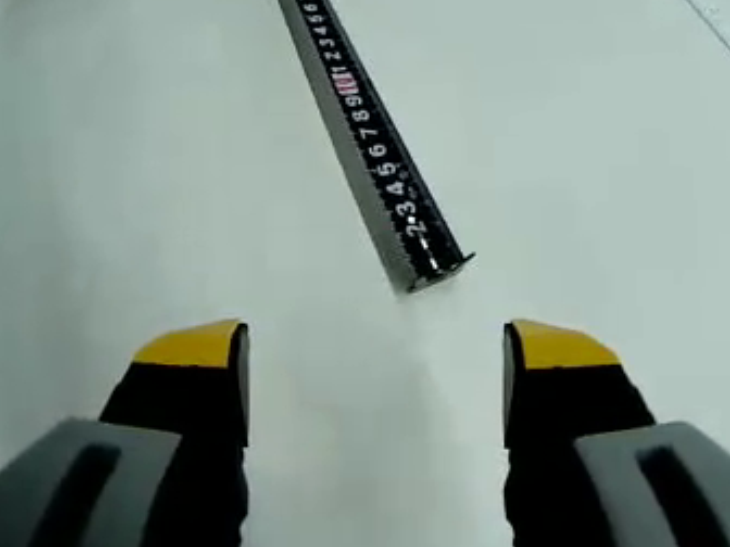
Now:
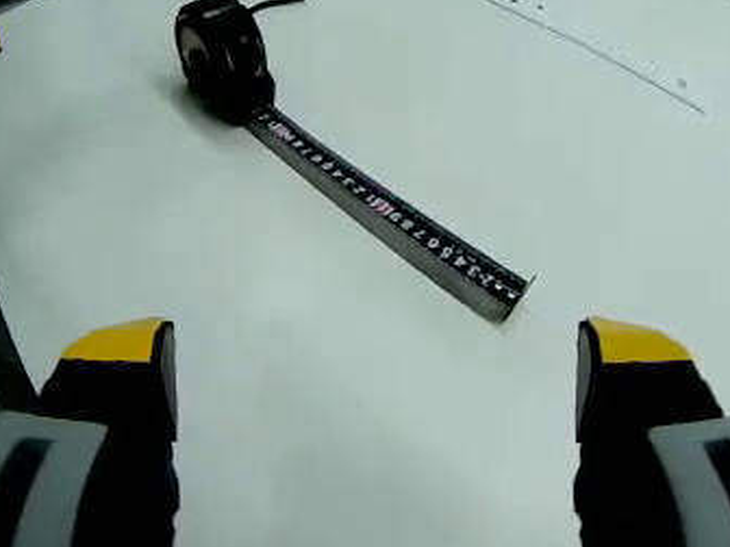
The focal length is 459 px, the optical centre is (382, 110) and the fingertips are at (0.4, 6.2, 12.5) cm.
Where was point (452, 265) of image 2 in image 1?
[384, 192]
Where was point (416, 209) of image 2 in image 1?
[381, 101]
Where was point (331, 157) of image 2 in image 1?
[327, 11]
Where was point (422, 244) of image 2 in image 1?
[363, 149]
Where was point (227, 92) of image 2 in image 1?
out of view
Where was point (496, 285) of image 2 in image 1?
[423, 242]
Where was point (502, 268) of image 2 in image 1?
[443, 222]
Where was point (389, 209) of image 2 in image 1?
[352, 90]
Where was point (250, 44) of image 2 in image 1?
out of view
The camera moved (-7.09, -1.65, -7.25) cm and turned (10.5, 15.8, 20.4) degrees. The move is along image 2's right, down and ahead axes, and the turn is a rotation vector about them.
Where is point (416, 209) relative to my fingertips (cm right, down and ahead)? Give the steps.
Same point in image 1: (381, 101)
Lens distortion: small
Corrected for the turn = (381, 101) rotated by (-10.5, -15.8, -20.4) degrees = (265, 210)
Parallax in x = 265 − 416 = -151 px
Pixels from centre = 265 − 382 = -117 px
Depth = (focal length × move right − pixels from centre × move ahead) ÷ parallax = (459 × (-7.09) − (-117) × (-7.25)) ÷ (-151) = (-3254.31 − 848.25) ÷ (-151) = -4102.56 ÷ (-151) = 27.2 cm
Right of the camera = (x − centre x) × depth ÷ focal length = (416 − 382) × 27.2 ÷ 459 = 2.0 cm
Down from the camera = (y − centre y) × depth ÷ focal length = (209 − 110) × 27.2 ÷ 459 = 5.9 cm
From the fingertips = (right, down, depth) − fingertips = (2.0, 5.9, 27.2) − (0.4, 6.2, 12.5) = (1.6, -0.3, 14.7) cm
Between the fingers? no
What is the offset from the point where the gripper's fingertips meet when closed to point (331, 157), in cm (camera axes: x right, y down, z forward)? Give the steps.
Same point in image 1: (327, 11)
Lens distortion: small
Corrected for the turn = (327, 11) rotated by (-10.5, -15.8, -20.4) degrees = (176, 141)
Parallax in x = 176 − 331 = -155 px
Pixels from centre = 176 − 382 = -206 px
Depth = (focal length × move right − pixels from centre × move ahead) ÷ parallax = (459 × (-7.09) − (-206) × (-7.25)) ÷ (-155) = (-3254.31 − 1493.5) ÷ (-155) = -4747.81 ÷ (-155) = 30.6 cm
Right of the camera = (x − centre x) × depth ÷ focal length = (331 − 382) × 30.6 ÷ 459 = -3.4 cm
Down from the camera = (y − centre y) × depth ÷ focal length = (157 − 110) × 30.6 ÷ 459 = 3.1 cm
From the fingertips = (right, down, depth) − fingertips = (-3.4, 3.1, 30.6) − (0.4, 6.2, 12.5) = (-3.8, -3.1, 18.1) cm
Between the fingers? no
